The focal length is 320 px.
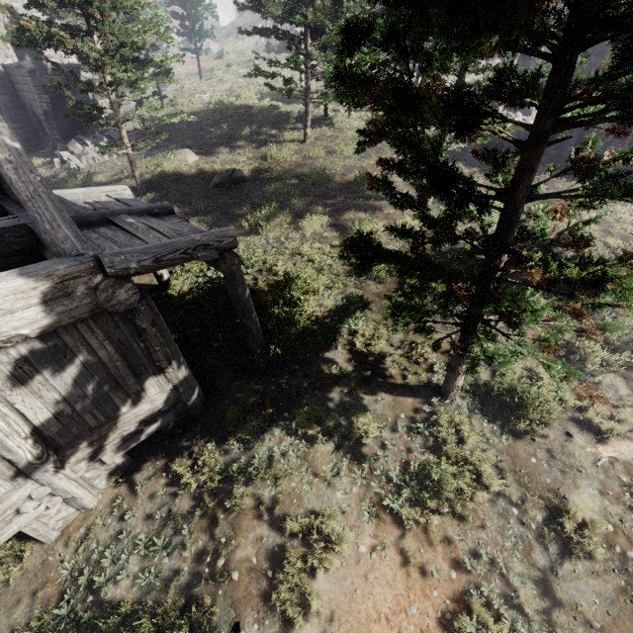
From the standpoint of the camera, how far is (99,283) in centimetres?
468

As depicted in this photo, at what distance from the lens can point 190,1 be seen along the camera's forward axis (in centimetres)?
3152

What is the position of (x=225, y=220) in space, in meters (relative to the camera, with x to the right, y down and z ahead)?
(-3.97, -4.19, 13.75)

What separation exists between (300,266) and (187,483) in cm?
725

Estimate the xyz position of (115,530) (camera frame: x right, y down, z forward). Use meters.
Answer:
(-3.65, 3.88, 5.74)

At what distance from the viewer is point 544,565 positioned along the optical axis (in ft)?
17.1

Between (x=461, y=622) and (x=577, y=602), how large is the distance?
1906 millimetres

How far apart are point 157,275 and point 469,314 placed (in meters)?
9.07

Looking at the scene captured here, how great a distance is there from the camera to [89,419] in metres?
5.44

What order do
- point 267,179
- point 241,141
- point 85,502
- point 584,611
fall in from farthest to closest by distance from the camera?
point 241,141 → point 267,179 → point 85,502 → point 584,611

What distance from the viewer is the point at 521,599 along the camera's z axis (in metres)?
4.89

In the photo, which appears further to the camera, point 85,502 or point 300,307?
point 300,307

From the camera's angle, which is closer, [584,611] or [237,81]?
[584,611]

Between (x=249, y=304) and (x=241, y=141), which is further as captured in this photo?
(x=241, y=141)

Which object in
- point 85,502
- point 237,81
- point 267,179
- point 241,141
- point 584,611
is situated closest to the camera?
point 584,611

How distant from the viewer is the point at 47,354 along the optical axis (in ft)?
15.1

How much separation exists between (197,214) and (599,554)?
52.3 ft

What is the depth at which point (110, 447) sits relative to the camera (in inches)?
234

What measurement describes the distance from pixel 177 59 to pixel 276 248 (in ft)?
30.2

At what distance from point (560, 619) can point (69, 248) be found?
9046mm

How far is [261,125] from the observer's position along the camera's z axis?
926 inches

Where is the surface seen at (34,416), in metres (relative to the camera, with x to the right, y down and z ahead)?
(-4.20, 1.49, 4.70)

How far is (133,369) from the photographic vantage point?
5707 mm
